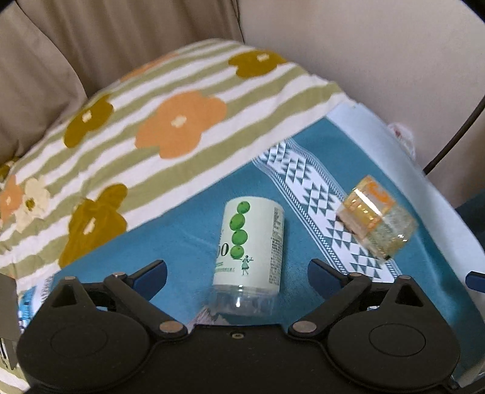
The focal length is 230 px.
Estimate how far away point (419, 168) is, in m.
0.20
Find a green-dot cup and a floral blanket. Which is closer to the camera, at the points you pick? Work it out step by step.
Green-dot cup: pixel (250, 242), depth ≈ 18.7 cm
Floral blanket: pixel (170, 121), depth ≈ 63.1 cm
Compare the depths: 18.7 < 63.1
Answer: green-dot cup
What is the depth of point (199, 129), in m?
0.59
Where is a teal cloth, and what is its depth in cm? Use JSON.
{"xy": [188, 239], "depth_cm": 26.4}
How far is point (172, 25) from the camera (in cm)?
84.1
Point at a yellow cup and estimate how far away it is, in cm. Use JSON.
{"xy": [377, 218], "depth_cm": 18.8}
